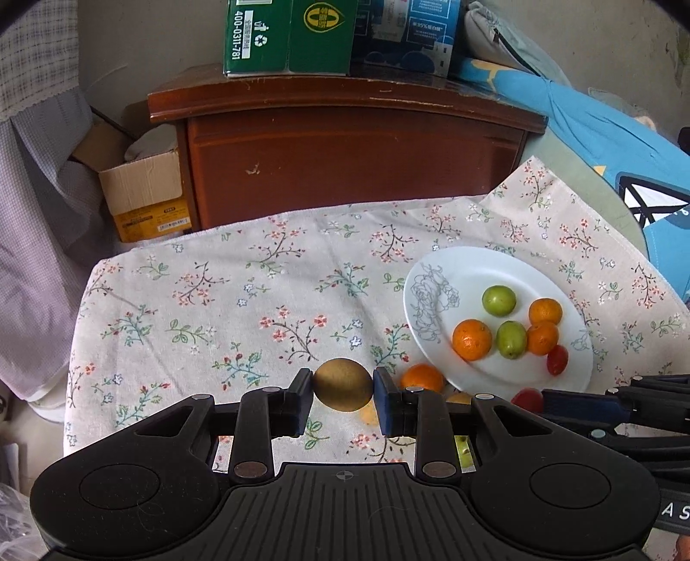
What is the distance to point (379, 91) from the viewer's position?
0.875 ft

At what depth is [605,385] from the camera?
0.239 meters

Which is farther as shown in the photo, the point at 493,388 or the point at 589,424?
the point at 493,388

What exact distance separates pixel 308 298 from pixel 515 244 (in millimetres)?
295

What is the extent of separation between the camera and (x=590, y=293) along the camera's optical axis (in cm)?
33.3

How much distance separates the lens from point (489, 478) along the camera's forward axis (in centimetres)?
5.4

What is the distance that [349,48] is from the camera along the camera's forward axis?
22.9 cm

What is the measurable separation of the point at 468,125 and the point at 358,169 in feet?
0.510

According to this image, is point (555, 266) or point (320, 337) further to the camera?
point (555, 266)

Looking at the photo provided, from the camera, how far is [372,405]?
203 millimetres

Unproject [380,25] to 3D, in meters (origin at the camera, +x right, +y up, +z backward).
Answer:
(0.059, 0.463, -0.400)

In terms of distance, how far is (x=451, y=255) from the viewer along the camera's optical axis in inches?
13.11

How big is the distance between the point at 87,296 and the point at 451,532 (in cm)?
35.1

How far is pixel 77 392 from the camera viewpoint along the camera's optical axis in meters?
0.183

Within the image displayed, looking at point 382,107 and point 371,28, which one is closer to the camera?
point 382,107

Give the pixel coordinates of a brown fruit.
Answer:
(342, 383)

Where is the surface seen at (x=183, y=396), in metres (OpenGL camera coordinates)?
(-0.118, -0.072, -0.206)

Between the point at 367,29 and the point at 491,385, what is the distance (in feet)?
1.847
